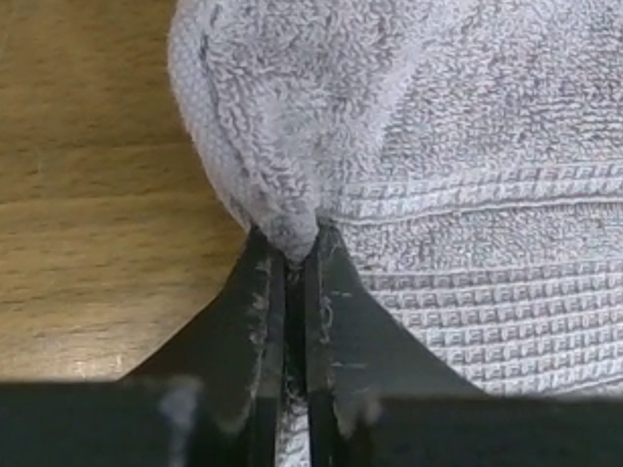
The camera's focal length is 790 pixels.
Query: Taking pixel x=304, y=87 as the reference, how far behind it is pixel x=569, y=316 in depth? (in cm)
Result: 3.6
Query: Pick the farther one: pixel x=514, y=55 or pixel x=324, y=267.
Result: pixel x=514, y=55
Query: What's the distance from my viewpoint to pixel x=13, y=150? (in cm)
Result: 13.5
Query: Pixel x=524, y=69 further away than pixel x=344, y=338? (Y/N)
Result: Y
